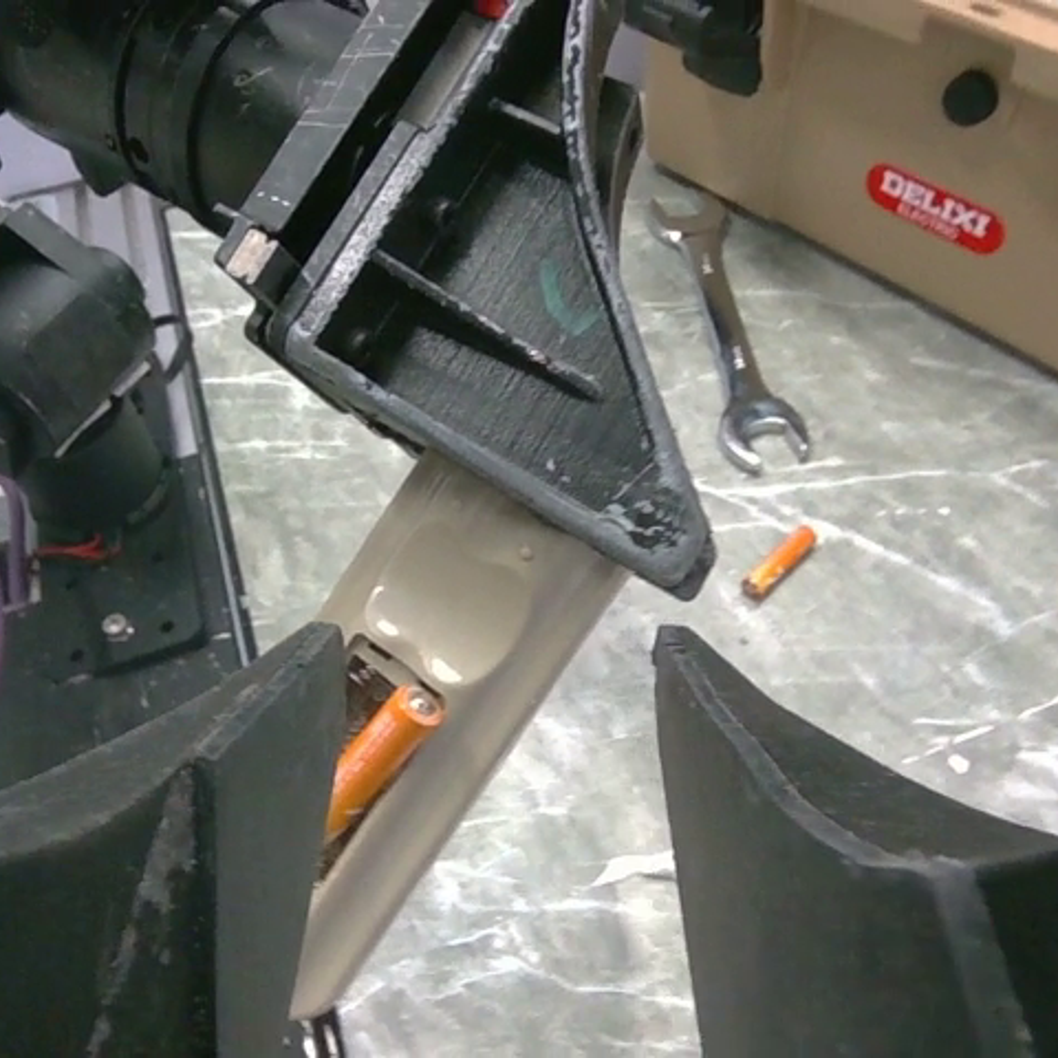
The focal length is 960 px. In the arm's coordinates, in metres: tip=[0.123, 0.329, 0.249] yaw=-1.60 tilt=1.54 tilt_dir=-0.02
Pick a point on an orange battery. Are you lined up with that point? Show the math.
Orange battery: pixel (803, 541)
Spot straight below the gripper: (548, 998)
Error right in the image ~ 0.118 m
Error up in the image ~ 0.189 m
Image right, in the arm's axes = (cos(yaw), sin(yaw)) = (cos(-1.60), sin(-1.60)) = (-0.029, -1.000)
Image up, in the arm's axes = (-sin(yaw), cos(yaw)) = (1.000, -0.029)
Move = error right * image right + error up * image up = 0.118 * (-0.029, -1.000) + 0.189 * (1.000, -0.029) = (0.186, -0.123) m
New position = tip + move = (0.123, 0.329) + (0.186, -0.123) = (0.309, 0.206) m
Distance to move = sqrt(0.186**2 + (-0.123)**2) = 0.223 m
Lined up (within 0.02 m)? 0.223 >= 0.02, so no
